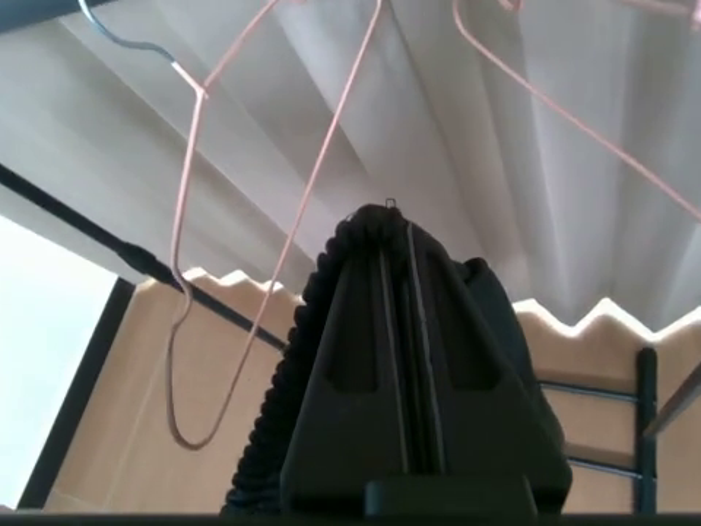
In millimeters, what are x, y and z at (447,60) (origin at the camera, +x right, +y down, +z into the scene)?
(121, -251, 587)

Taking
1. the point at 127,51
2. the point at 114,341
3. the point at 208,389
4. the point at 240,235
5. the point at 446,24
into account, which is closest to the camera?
the point at 446,24

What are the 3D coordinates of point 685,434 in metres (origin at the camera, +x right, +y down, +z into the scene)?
(0.743, 0.380, 1.033)

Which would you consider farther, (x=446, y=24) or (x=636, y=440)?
(x=636, y=440)

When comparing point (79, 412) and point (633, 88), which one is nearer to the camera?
point (633, 88)

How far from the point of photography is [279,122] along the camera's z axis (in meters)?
0.72

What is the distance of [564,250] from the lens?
0.86m

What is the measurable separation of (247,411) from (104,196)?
0.77m

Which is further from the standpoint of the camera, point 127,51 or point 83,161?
point 83,161

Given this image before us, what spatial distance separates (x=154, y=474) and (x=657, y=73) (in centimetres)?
168.5

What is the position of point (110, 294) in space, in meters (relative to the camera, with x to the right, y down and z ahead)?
(-0.930, 0.121, 1.863)

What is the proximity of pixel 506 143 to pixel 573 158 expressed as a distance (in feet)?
0.31

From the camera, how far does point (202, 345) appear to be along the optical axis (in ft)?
5.61

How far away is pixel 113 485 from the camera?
159.5 cm

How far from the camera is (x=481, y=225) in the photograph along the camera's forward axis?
0.90m

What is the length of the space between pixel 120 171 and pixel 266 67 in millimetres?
553

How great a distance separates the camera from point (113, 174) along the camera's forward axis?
1.05 meters

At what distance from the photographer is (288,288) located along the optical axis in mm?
1553

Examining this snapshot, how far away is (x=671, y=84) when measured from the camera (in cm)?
51.6

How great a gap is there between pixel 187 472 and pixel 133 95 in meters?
1.20

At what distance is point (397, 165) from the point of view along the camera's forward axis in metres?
0.71

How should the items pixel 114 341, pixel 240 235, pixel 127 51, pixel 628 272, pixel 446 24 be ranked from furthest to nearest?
pixel 114 341, pixel 240 235, pixel 628 272, pixel 127 51, pixel 446 24

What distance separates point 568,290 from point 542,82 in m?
0.58
